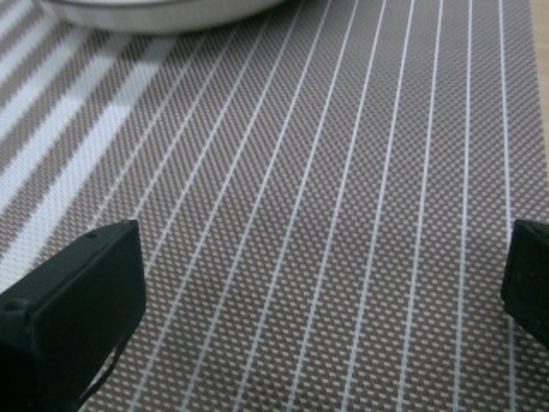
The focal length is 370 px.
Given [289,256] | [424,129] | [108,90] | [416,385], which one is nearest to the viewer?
[416,385]

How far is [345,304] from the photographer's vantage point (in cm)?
10.5

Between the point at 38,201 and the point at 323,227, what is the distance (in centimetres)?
10.0

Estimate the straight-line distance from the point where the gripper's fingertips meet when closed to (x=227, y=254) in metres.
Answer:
0.029

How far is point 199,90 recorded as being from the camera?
0.156 meters

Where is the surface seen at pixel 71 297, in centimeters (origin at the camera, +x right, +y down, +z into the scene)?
(-3.4, 1.5, 6.3)

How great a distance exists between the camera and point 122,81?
0.535 feet

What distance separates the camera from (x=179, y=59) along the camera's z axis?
0.549 feet

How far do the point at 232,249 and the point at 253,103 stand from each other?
0.207 ft

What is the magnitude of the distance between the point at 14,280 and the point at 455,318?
0.132 metres

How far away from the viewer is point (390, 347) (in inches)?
3.86

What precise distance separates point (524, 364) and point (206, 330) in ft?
0.277

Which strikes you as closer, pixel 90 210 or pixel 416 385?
pixel 416 385

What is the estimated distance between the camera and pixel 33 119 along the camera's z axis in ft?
0.511

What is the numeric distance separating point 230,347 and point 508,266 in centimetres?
7.3

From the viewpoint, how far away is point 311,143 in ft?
0.446

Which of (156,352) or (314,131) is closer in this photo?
(156,352)

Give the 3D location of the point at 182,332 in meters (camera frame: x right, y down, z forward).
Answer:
(-0.026, 0.035, 0.105)

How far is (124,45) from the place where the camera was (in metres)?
0.176

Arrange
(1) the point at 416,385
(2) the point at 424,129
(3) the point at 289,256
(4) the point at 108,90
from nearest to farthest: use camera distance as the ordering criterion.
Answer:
(1) the point at 416,385
(3) the point at 289,256
(2) the point at 424,129
(4) the point at 108,90

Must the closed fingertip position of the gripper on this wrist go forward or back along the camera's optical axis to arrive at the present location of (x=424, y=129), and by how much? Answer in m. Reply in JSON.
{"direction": "forward", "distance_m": 0.023}

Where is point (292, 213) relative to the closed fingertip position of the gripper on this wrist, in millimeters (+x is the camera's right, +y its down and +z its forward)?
(-7, -6, 10)

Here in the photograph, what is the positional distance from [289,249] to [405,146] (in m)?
0.057

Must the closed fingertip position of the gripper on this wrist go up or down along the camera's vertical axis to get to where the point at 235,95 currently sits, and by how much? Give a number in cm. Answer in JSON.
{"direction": "up", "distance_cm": 5.4}

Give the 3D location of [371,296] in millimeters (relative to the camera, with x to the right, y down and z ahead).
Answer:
(28, 26, 105)

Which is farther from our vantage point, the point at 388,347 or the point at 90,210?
the point at 90,210

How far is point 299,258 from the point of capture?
11.3 cm
